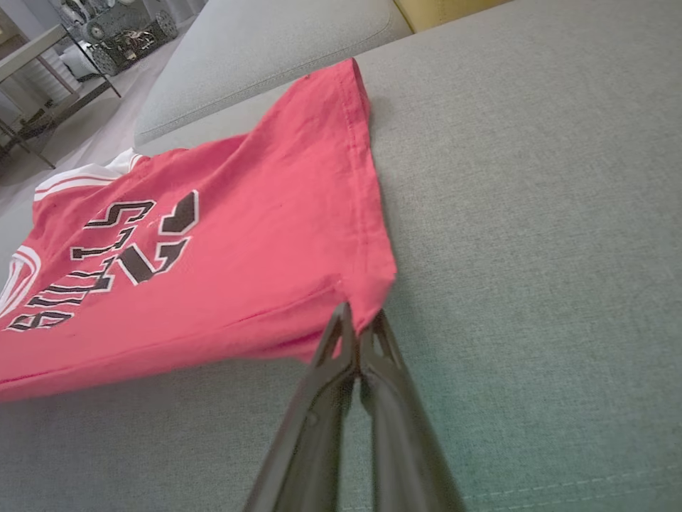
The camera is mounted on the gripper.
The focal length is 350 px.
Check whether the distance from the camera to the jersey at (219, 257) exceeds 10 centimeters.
Yes

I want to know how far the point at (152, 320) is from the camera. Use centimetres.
20.5 centimeters

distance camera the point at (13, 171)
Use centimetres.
220.7 centimeters

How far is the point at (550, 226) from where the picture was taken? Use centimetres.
19.4 centimeters

